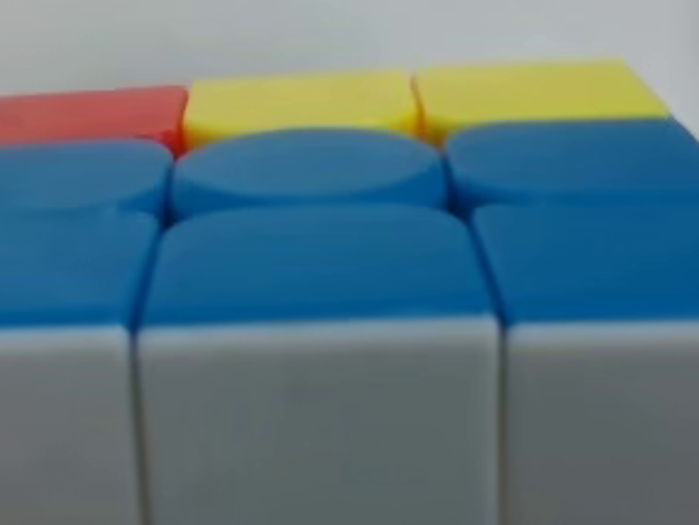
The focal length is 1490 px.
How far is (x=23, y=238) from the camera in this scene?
0.09 metres

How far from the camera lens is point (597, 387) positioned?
7.8 centimetres

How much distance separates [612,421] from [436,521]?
0.036ft

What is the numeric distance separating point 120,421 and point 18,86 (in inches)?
12.63

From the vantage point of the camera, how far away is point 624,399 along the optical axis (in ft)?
0.26

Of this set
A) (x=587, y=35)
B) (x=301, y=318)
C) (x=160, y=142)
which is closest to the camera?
(x=301, y=318)

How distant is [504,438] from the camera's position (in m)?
0.08

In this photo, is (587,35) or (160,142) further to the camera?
(587,35)

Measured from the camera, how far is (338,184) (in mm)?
96

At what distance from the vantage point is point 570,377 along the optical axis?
0.256 feet

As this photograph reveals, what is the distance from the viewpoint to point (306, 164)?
100 millimetres

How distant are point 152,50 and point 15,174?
0.30 metres

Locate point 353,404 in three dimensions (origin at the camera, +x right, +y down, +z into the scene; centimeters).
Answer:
(0.0, 0.7, 7.8)

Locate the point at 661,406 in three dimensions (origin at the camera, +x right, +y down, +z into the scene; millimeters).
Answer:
(16, 7, 79)

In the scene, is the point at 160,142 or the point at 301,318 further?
the point at 160,142

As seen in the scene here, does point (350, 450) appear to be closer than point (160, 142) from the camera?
Yes

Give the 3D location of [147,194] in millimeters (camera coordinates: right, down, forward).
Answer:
(-13, -4, 96)

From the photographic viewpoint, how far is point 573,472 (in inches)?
3.17

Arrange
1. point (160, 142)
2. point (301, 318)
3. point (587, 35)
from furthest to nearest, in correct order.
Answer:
point (587, 35)
point (160, 142)
point (301, 318)

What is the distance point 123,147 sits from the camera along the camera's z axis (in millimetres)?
106

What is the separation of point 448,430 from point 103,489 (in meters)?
0.02

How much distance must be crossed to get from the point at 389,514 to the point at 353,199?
22 millimetres

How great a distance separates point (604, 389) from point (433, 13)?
0.34m
